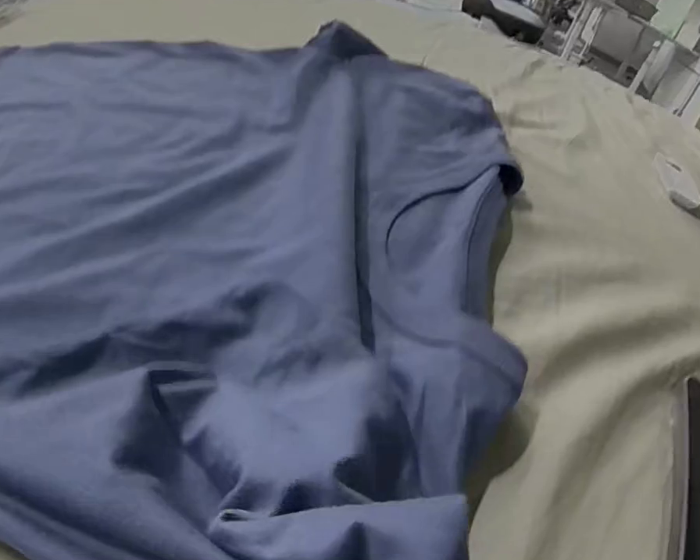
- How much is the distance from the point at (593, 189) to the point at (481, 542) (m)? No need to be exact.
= 0.35
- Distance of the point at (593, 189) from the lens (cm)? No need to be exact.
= 37
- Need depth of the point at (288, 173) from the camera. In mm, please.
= 288
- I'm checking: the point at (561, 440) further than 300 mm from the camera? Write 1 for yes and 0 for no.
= 0
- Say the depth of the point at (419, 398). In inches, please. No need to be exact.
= 7
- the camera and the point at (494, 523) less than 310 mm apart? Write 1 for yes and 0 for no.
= 1
